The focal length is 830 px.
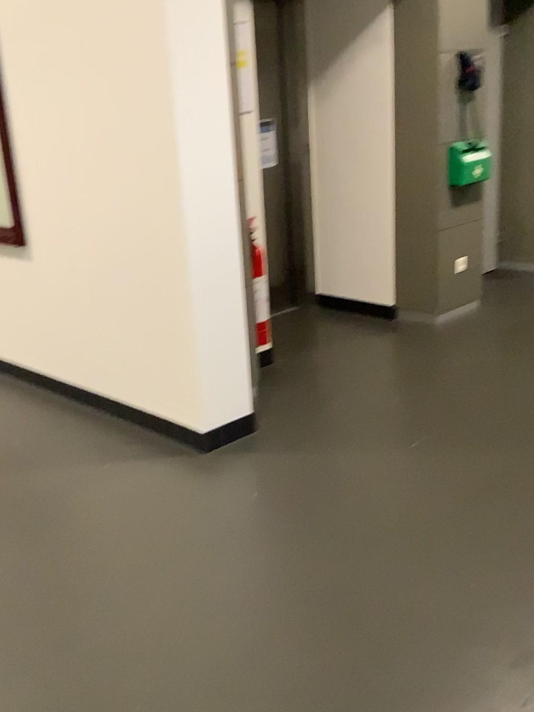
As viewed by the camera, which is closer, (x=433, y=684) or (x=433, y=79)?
(x=433, y=684)

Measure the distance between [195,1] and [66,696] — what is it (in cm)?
247

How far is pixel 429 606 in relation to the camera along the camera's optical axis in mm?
2471

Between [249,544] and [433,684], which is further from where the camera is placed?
[249,544]

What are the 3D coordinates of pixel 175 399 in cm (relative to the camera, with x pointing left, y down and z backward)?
(39, 19, -355)

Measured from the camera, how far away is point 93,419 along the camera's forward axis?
4057mm

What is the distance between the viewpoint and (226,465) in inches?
137

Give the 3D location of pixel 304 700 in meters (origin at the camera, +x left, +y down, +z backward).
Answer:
(-0.09, 0.87, -2.12)

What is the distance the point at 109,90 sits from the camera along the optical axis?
3329mm

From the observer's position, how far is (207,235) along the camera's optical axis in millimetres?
3419

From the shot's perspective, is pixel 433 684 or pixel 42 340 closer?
pixel 433 684

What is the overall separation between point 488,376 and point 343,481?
1440 mm

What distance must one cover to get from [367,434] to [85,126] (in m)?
1.82

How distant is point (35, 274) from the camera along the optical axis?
4143 millimetres

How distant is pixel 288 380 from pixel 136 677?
241cm

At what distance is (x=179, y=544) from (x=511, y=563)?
1.10 meters

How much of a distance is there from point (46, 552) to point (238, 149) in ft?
7.73

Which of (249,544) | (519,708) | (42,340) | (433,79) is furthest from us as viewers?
(433,79)

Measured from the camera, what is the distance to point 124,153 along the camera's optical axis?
3373 millimetres

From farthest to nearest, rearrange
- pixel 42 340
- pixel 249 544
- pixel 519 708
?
1. pixel 42 340
2. pixel 249 544
3. pixel 519 708

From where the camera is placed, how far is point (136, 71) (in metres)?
3.20

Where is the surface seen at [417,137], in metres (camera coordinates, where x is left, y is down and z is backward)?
(-0.89, -1.28, -4.93)

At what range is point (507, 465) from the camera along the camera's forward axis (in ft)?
11.1
